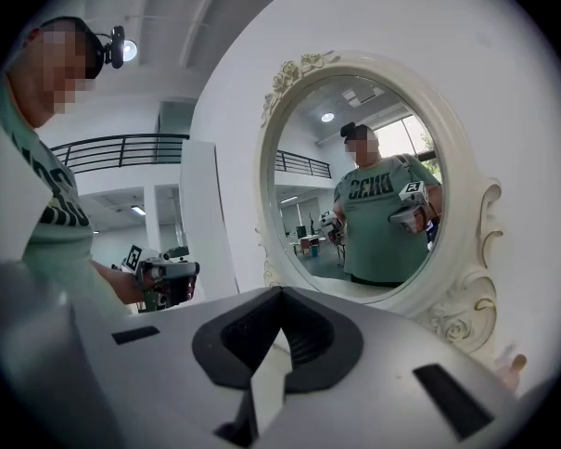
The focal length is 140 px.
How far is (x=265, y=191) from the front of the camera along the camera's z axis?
18.74 inches

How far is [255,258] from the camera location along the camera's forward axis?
665mm

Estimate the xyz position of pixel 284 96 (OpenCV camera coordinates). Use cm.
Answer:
(1.1, -36.9, 31.4)

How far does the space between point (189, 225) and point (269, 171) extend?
0.713 metres

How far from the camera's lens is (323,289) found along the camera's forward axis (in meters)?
0.374

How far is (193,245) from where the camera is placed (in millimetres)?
842

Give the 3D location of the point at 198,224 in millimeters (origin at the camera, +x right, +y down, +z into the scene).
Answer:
(-561, 5, 879)

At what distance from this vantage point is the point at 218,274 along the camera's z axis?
91.1cm

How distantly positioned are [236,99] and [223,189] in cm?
58.7

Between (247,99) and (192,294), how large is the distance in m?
0.796

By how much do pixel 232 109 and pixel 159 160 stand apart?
307.1cm

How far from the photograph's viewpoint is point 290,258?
453 mm

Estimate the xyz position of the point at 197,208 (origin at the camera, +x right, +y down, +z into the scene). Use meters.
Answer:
(-0.576, -0.111, 0.886)

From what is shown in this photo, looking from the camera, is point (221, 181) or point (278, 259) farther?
point (221, 181)

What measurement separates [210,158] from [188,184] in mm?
280

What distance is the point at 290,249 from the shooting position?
468 mm

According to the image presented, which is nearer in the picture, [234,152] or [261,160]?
[261,160]

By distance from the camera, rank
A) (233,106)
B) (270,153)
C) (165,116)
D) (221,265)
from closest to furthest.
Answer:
(270,153), (233,106), (221,265), (165,116)

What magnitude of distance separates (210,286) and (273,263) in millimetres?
669

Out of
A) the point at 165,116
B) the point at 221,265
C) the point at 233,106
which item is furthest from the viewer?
the point at 165,116

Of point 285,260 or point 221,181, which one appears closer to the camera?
point 285,260

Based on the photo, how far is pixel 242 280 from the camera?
2.925ft

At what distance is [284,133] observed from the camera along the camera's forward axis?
1.360 feet
